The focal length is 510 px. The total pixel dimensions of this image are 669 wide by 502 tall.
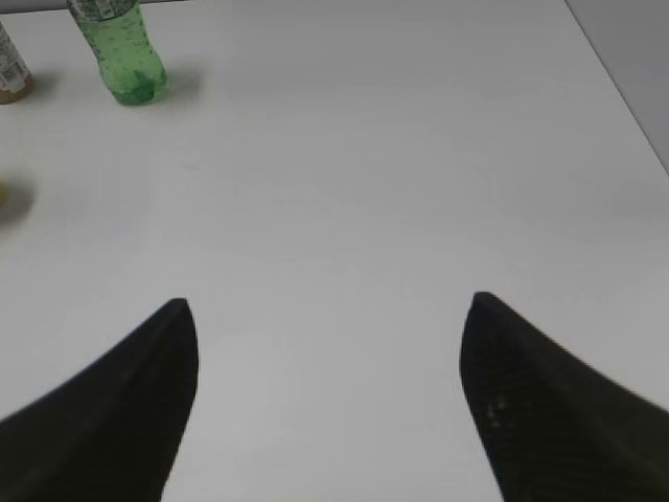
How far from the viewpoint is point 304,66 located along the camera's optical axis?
0.540m

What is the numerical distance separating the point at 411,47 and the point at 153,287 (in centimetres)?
36.1

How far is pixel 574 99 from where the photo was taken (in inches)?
19.21

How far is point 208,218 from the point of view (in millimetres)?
425

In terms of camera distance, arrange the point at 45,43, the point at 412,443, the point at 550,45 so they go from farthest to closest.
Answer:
the point at 45,43 > the point at 550,45 > the point at 412,443

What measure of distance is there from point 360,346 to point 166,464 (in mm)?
256

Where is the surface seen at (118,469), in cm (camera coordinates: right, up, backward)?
(-3.3, -3.6, -7.9)

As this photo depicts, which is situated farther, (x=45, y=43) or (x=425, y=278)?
(x=45, y=43)

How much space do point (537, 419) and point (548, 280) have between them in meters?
0.313

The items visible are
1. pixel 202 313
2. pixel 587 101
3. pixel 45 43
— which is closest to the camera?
pixel 202 313

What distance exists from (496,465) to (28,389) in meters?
0.343

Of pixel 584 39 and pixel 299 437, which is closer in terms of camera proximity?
pixel 299 437

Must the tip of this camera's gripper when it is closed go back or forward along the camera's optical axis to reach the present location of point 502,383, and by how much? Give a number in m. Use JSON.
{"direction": "back", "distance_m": 0.023}

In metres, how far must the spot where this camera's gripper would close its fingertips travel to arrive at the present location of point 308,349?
0.238

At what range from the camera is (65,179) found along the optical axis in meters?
0.459

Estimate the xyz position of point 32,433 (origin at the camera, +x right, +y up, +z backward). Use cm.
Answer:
(-4.1, -2.7, -6.9)

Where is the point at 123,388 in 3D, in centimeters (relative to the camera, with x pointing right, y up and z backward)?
(-3.4, -2.5, -8.2)

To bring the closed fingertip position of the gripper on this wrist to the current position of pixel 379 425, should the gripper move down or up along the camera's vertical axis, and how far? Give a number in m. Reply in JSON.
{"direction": "down", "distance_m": 0.094}

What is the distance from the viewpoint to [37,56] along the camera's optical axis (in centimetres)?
57.2

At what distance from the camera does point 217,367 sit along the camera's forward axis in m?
0.347

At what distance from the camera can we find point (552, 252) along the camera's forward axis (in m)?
0.388

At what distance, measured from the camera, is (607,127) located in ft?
1.522

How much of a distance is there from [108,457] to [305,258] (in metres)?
0.321

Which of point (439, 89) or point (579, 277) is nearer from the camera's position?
point (579, 277)

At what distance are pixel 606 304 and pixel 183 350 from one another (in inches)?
13.20

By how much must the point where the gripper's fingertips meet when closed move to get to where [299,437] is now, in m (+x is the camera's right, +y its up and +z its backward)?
(-0.022, -0.102, -0.197)

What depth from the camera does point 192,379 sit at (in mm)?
117
